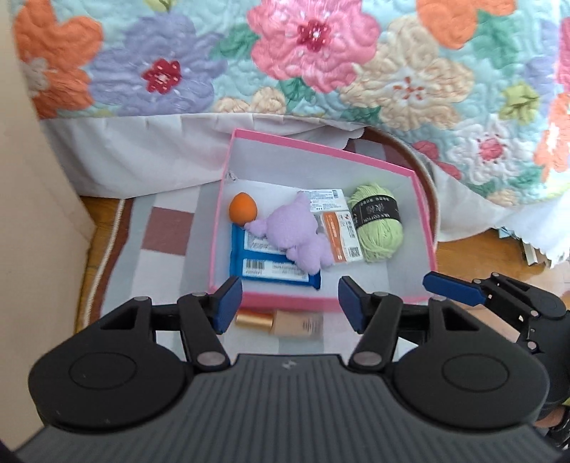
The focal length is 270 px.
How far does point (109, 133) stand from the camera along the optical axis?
260 millimetres

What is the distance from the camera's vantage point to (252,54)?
28.5cm

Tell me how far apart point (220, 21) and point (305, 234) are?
0.283m

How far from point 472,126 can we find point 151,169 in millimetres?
442

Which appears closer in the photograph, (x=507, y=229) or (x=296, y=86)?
(x=296, y=86)

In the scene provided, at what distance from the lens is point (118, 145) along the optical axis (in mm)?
279

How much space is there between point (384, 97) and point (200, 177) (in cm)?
28.1

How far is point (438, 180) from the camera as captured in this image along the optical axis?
0.390 metres

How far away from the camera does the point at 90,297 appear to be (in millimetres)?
267

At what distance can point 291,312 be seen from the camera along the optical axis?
1.022ft

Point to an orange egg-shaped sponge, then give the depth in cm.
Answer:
(242,208), 35.4 cm

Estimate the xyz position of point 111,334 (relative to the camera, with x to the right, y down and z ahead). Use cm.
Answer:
(-5.2, 3.4, 6.1)

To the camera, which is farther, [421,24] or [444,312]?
[421,24]

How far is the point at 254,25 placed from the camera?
0.836ft

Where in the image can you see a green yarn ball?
(379, 221)

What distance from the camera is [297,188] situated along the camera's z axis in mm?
434

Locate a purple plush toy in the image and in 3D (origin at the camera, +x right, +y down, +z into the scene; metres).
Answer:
(296,232), at (0.011, 0.016, 0.341)

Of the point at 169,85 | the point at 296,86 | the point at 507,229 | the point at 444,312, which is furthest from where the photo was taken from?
the point at 507,229

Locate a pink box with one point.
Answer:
(426, 228)

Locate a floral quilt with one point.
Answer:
(321,64)

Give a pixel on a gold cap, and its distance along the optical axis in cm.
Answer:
(254, 320), 30.2 cm

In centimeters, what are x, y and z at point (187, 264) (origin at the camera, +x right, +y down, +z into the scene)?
(-13.3, 6.0, 33.3)

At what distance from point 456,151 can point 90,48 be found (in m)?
0.476
